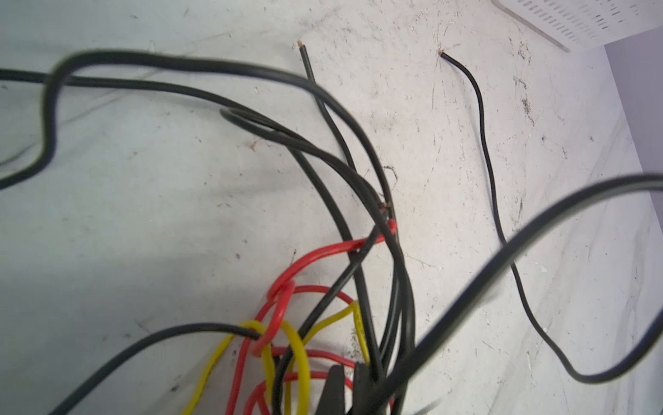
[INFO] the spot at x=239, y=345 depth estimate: 111 mm
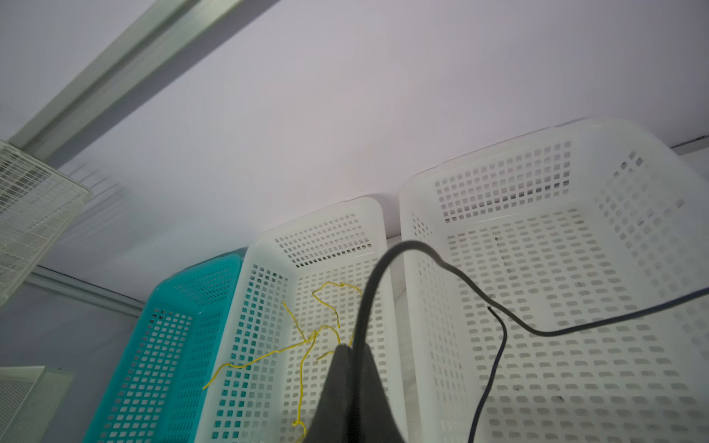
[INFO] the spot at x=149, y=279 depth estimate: 583 mm
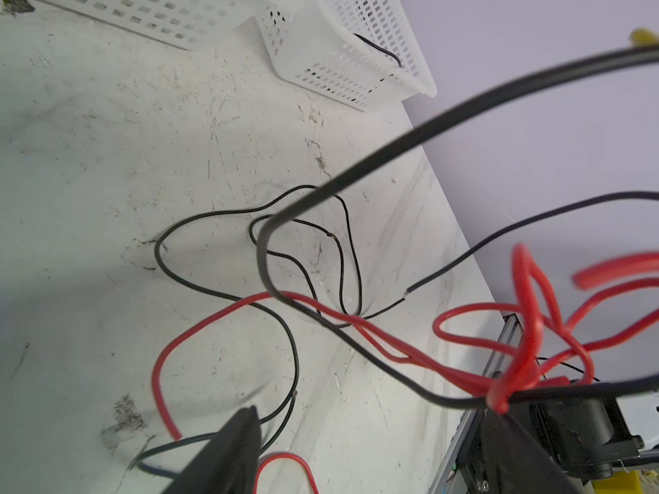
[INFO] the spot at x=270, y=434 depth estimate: 227 mm
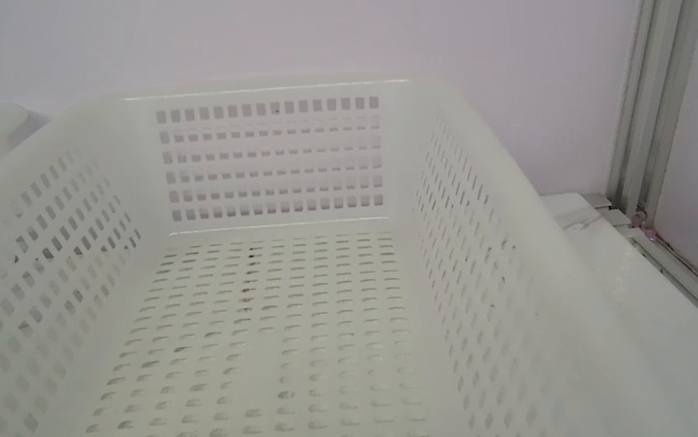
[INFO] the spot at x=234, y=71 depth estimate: 387 mm
